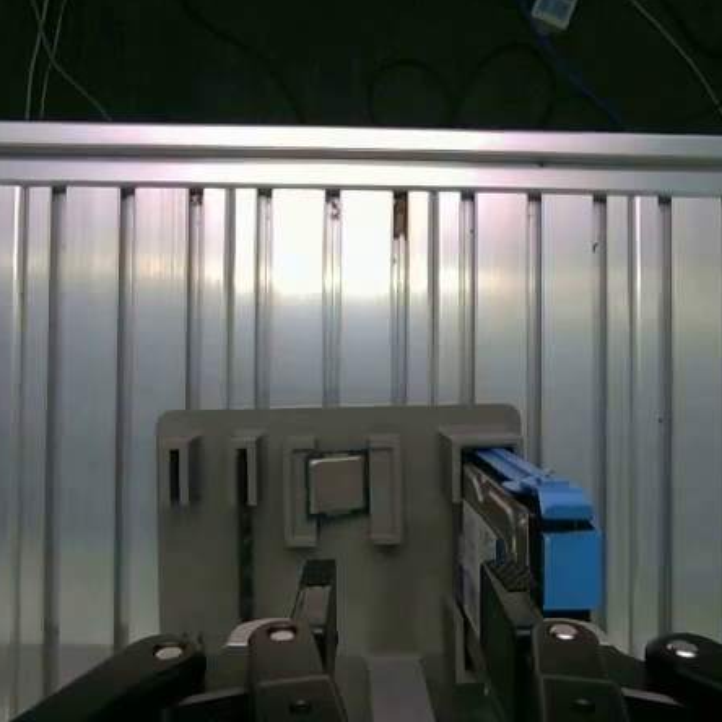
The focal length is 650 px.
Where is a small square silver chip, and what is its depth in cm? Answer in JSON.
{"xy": [339, 483], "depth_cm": 35.8}
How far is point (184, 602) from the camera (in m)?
0.36
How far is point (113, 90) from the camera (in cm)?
120.3
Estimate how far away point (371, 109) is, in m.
1.22
